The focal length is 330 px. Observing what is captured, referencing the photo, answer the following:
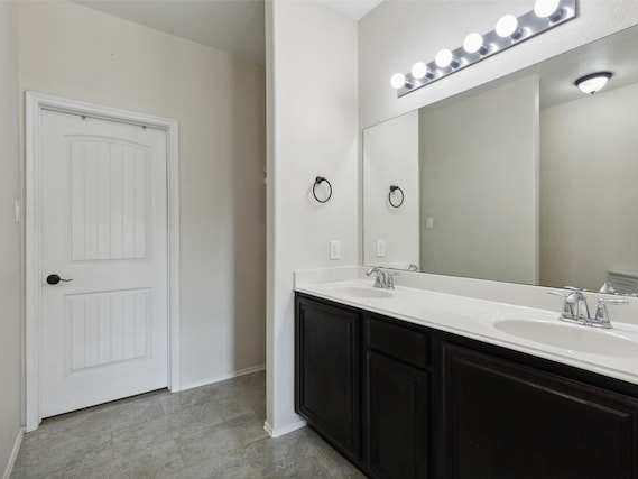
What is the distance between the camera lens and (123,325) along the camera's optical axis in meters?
2.38

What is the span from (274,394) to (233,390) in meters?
0.73

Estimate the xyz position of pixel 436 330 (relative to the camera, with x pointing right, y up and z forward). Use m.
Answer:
(0.44, -0.34, 1.23)

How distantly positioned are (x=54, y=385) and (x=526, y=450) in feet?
8.62

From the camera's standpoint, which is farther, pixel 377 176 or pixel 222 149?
pixel 222 149

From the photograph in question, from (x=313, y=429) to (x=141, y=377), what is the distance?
1.36 metres

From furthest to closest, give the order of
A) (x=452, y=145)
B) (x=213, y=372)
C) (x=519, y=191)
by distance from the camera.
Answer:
(x=213, y=372) > (x=452, y=145) > (x=519, y=191)

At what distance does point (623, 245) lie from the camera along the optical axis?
122cm

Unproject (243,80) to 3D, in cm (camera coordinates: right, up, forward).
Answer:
(-65, 137, 283)

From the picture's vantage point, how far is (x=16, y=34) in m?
1.95

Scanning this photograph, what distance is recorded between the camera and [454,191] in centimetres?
180

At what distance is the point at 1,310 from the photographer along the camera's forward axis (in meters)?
1.56

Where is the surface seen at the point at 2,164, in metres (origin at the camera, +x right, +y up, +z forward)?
(-1.55, 0.37, 1.61)

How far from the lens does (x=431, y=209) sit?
1.92 m

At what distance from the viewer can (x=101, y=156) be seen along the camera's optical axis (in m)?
2.28

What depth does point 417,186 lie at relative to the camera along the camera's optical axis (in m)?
2.00

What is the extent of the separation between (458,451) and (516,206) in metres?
1.06

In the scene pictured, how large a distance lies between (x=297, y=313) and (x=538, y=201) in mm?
1373

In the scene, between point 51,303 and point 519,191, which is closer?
point 519,191

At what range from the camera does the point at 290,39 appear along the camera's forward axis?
6.56ft

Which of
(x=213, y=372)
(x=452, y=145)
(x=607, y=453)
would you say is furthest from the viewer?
(x=213, y=372)

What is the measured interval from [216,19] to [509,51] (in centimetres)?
190
